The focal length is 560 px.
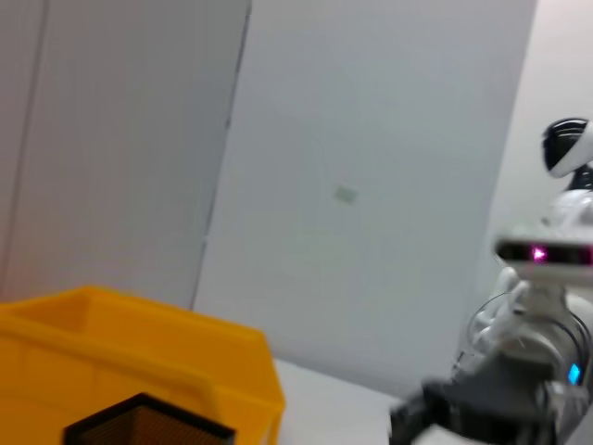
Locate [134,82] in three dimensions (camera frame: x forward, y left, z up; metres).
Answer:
(0.608, 0.166, 0.152)

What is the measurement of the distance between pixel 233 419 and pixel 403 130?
474 millimetres

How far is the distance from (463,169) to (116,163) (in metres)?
0.465

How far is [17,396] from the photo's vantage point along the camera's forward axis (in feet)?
1.433

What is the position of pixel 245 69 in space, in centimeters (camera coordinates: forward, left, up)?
(84.8, 6.7, 23.3)

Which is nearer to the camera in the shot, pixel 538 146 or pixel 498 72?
pixel 498 72

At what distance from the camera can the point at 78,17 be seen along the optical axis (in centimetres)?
50.5

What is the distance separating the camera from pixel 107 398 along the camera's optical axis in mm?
418

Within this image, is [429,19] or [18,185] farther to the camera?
[429,19]

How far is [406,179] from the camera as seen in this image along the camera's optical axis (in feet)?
2.648

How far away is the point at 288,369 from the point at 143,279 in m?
0.245

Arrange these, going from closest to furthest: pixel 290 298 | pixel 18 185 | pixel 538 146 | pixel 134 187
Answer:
pixel 18 185
pixel 134 187
pixel 290 298
pixel 538 146

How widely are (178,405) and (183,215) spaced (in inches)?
16.40

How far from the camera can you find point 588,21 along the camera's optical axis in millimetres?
2308

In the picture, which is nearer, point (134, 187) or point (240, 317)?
point (134, 187)

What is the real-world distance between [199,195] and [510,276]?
1.522 meters

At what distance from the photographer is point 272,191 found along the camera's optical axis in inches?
33.48

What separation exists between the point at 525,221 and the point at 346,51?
185.1 centimetres

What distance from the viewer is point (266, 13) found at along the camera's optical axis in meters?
0.838

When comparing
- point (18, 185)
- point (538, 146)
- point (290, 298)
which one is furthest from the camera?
point (538, 146)

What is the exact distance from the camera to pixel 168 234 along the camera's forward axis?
756 mm

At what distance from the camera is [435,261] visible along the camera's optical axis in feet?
2.645

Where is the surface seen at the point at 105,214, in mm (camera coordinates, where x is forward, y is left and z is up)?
(609, 198, 11)
